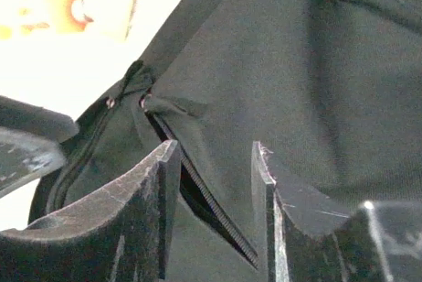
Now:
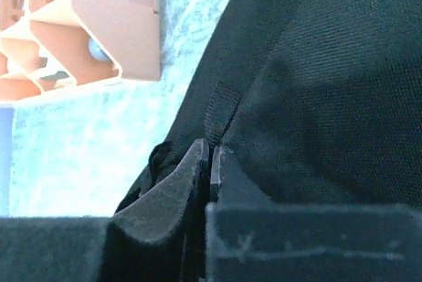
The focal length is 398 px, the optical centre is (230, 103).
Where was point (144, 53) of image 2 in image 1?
[117, 20]
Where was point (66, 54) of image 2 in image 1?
[51, 9]
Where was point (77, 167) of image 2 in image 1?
hidden
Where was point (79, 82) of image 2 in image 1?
[56, 32]
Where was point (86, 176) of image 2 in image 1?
hidden
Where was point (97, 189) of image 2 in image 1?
hidden
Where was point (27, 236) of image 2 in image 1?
on the gripper
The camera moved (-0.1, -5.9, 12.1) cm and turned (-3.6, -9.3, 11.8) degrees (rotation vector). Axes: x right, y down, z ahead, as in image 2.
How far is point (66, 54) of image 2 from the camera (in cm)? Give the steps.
In image 1: (51, 9)
Lens distortion: small
Without the rotation = (51, 9) rotated by (3.6, 9.3, -11.8) degrees = (105, 19)
Shift in x = 105 - 66 = 39 px
Pixels from centre = 105 - 230 = -125 px
Depth = (focal length * move right - pixels from centre * move ahead) / shift = (398 * (-0.1) - (-125) * 12.1) / 39 = (-39.8 - (-1512.5)) / 39 = 1472.7 / 39 = 37.8 cm
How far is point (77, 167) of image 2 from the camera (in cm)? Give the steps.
In image 1: hidden, so can't triangulate
Estimated depth ≈ 47.1 cm
